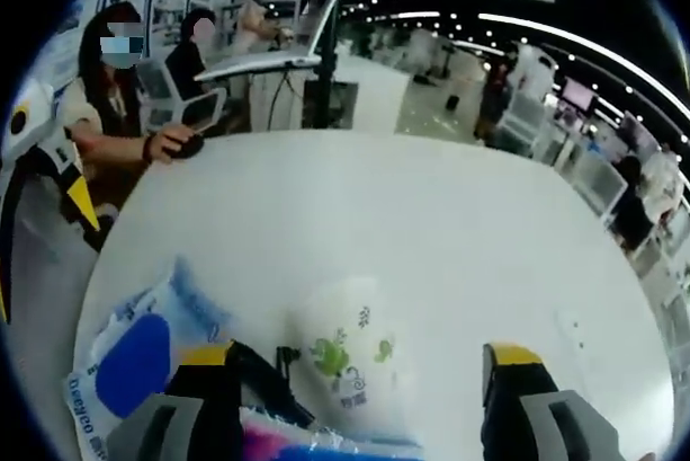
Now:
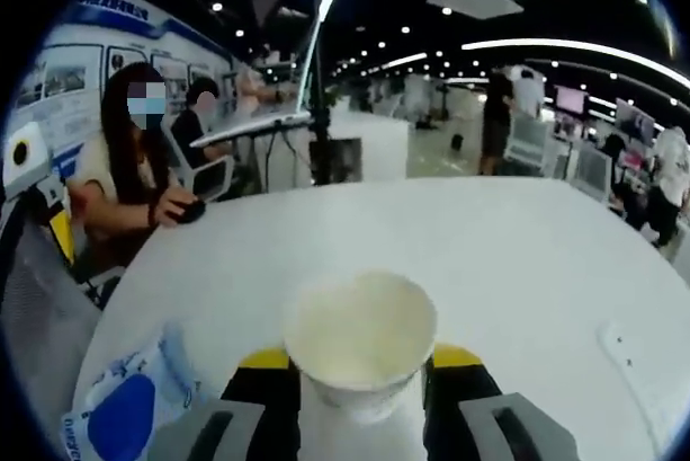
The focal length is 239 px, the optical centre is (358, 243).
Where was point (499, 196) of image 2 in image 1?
[488, 168]
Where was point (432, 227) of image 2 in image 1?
[425, 185]
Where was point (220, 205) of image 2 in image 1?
[217, 142]
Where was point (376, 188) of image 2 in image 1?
[376, 141]
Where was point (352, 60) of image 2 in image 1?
[361, 5]
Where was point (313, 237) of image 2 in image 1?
[316, 179]
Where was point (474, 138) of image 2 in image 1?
[471, 102]
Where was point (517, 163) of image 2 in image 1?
[509, 136]
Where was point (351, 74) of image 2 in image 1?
[356, 19]
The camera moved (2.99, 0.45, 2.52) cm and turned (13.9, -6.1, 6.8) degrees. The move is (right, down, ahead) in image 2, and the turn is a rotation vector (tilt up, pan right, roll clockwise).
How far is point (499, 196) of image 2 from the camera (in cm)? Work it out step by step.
In image 1: (488, 168)
Lens distortion: too large to triangulate
Estimated depth ≈ 43.4 cm
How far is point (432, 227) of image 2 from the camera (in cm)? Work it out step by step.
In image 1: (425, 185)
Lens distortion: small
Without the rotation = (425, 185) rotated by (-13.9, 6.1, -6.8) degrees = (447, 234)
Disparity in x = 447 - 432 = 15 px
Pixels from centre = 447 - 358 = 89 px
Depth = (focal length × move right - pixels from centre × move ahead) / disparity = (239 × 2.99 - 89 × 2.52) / 15 = (714.61 - 224.28) / 15 = 490.33 / 15 = 32.7 cm
